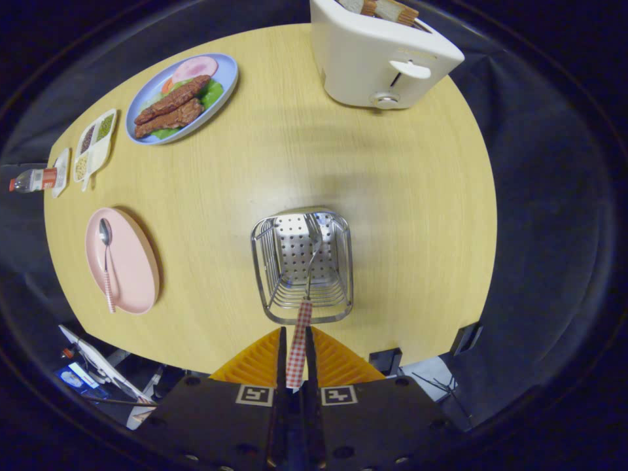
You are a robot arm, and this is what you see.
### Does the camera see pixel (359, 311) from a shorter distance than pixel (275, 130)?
no

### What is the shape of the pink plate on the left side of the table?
The pink plate appears roughly oval in shape.

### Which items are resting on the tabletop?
Toaster, plates, food, spoon, metal basket, condiment tray

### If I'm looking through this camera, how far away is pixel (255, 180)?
about 25.2 cm

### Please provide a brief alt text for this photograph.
A robotic gripper holds a utensil with a checked handle over a metal basket on a wooden table.

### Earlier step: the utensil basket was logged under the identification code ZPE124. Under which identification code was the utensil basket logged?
ZPE124

